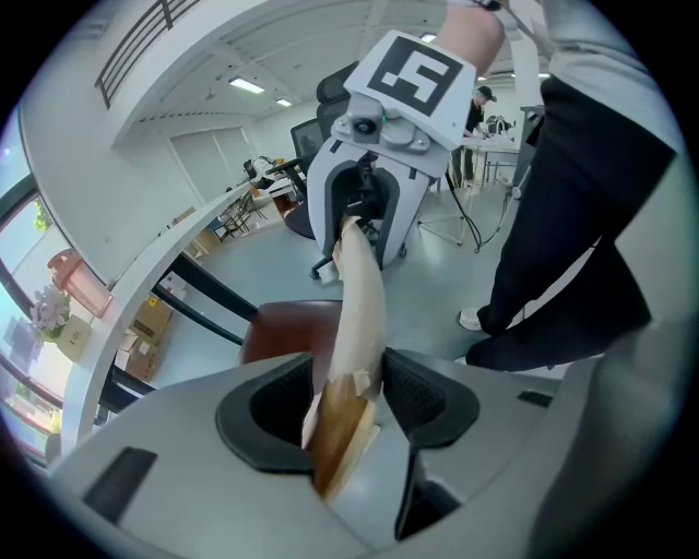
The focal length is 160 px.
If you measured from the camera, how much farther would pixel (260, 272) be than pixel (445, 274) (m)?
0.5 metres
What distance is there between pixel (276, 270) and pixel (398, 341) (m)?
1.2 metres
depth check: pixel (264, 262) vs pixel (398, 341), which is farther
pixel (264, 262)
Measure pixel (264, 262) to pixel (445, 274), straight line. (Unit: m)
1.6 metres
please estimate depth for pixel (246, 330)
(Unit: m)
1.0 metres
